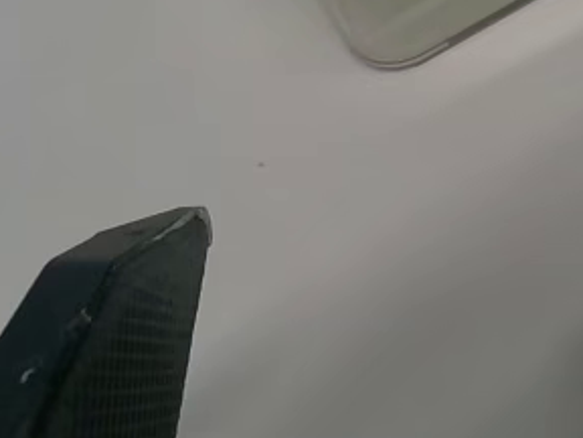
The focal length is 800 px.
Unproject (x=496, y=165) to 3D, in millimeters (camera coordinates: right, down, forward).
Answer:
(46, -12, 175)

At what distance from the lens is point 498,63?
0.185 m

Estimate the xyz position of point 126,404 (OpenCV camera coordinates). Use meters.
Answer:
(-0.015, 0.017, 0.078)

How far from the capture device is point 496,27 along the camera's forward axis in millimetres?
188

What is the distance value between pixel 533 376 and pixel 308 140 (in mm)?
78

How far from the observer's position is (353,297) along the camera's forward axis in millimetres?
171

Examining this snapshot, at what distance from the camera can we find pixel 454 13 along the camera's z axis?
18.7cm

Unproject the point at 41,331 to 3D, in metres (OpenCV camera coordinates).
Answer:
(-0.021, 0.009, 0.072)

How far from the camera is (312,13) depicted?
8.12 inches

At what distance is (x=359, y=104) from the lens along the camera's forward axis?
0.192 m

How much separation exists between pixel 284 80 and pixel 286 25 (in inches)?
0.65

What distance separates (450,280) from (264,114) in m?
0.065

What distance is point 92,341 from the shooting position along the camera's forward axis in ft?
0.234

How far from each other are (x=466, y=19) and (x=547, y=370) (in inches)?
3.45

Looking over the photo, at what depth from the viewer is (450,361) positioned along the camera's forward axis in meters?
0.158

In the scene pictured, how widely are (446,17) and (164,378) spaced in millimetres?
128

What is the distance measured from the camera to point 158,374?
0.290 ft
